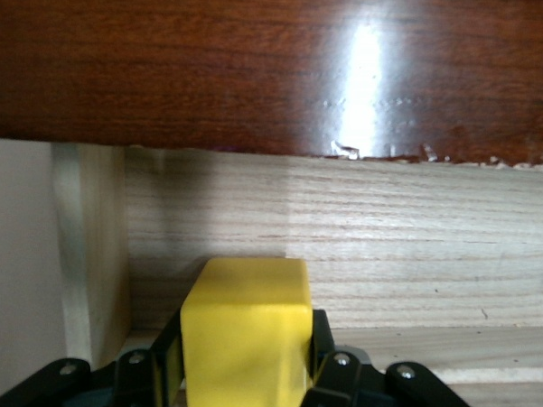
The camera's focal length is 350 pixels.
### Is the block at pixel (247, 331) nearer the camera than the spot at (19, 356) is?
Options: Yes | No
Yes

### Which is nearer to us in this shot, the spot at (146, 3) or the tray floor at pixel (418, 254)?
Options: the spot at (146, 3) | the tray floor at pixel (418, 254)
the spot at (146, 3)

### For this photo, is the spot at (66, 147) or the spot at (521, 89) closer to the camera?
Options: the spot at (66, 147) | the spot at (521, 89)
the spot at (521, 89)

